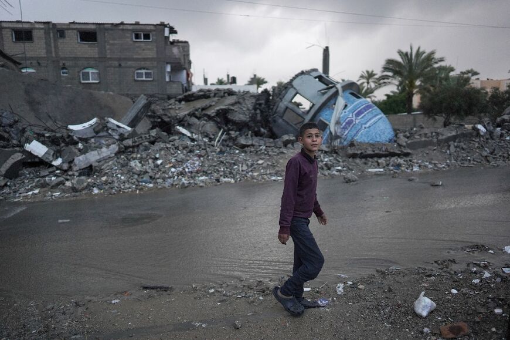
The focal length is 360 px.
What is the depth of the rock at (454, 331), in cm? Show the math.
Edges: (440, 334), (468, 327)
Real size ~ 20.0 cm
Size in pixels = sqrt((468 - 440)**2 + (334 - 327)**2) = 29 px
Distance from the camera = focal length * real size / size in pixels = 360 * 20.0 / 29 = 248.3 cm
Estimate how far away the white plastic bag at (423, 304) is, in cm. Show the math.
Edges: (420, 293), (435, 308)
Real size ~ 16.5 cm
Size in pixels = sqrt((435 - 420)**2 + (308 - 293)**2) = 21 px
Distance from the camera = focal length * real size / size in pixels = 360 * 16.5 / 21 = 282.9 cm
